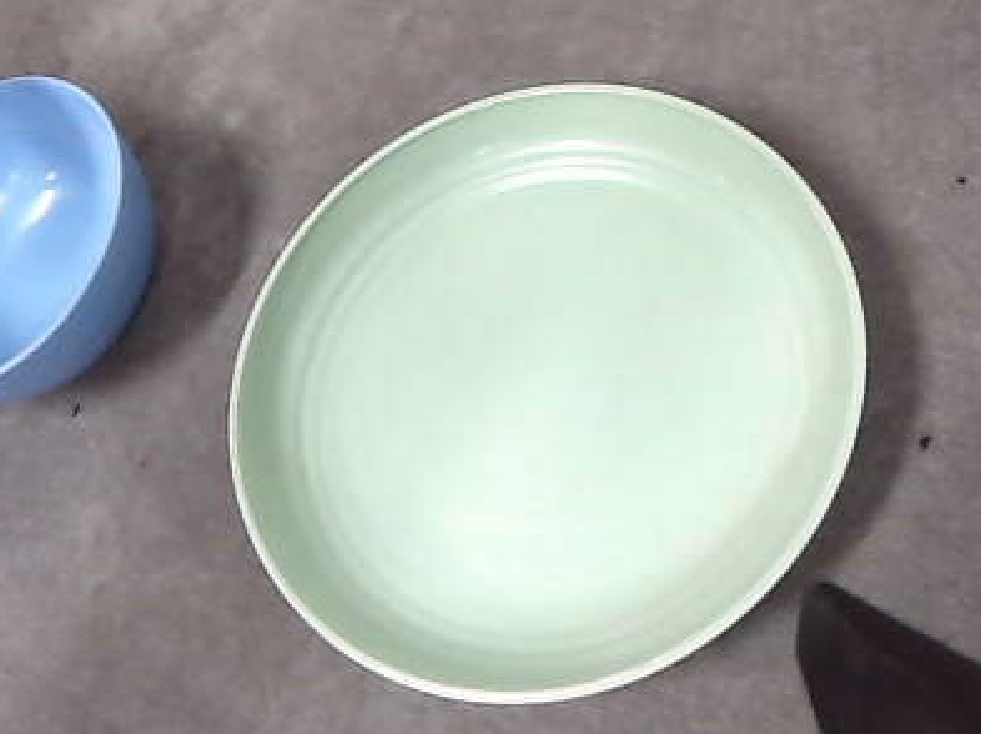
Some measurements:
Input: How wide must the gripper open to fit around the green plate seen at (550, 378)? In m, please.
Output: 0.196
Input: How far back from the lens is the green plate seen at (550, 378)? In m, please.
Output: 0.361
